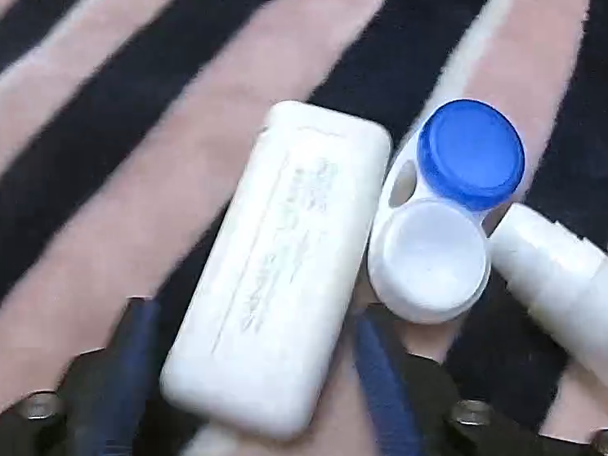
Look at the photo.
Relative to the camera, the small white bottle at column 248, row 364 sits at a depth of 0.104 meters.
The small white bottle at column 248, row 364 has a width of 0.034 meters.
The small white bottle at column 248, row 364 and the striped bedspread at column 70, row 6 sit about 0.154 meters from each other.
The z-distance from the camera to the striped bedspread at column 70, row 6 is 0.184 meters.
